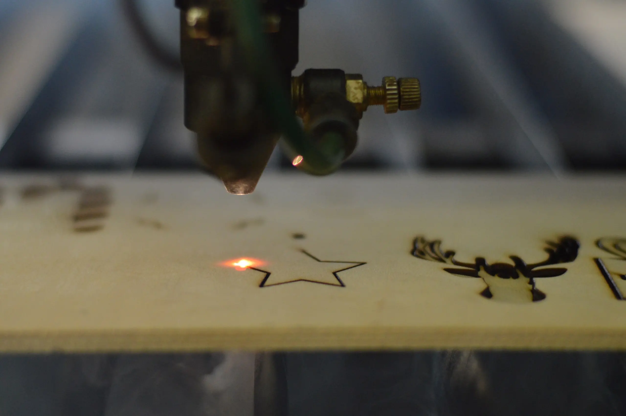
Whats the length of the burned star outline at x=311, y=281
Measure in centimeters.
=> 3.3 cm
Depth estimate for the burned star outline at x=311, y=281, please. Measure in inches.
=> 9.4 in
